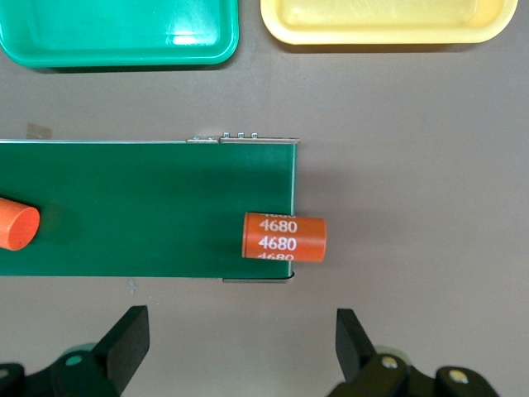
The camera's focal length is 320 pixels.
Give the up/down error between the gripper's forward axis and the yellow tray near <296, 21>, measured in the wrist camera view.
Up: 235 millimeters.
What translation, sideways and vertical only, points the jaws at the shallow green plastic tray near <45, 33>?
Left: 234 millimeters, then up: 222 millimeters.
Does reaching the yellow tray near <296, 21> mean moving the hand left or right?
Right.
By how much should the gripper move forward to bring its tips level with the yellow tray near <296, 21>?
Approximately 217 millimeters.
How far should the end effector advance along its axis to be level with the shallow green plastic tray near <45, 33>?
Approximately 219 millimeters.
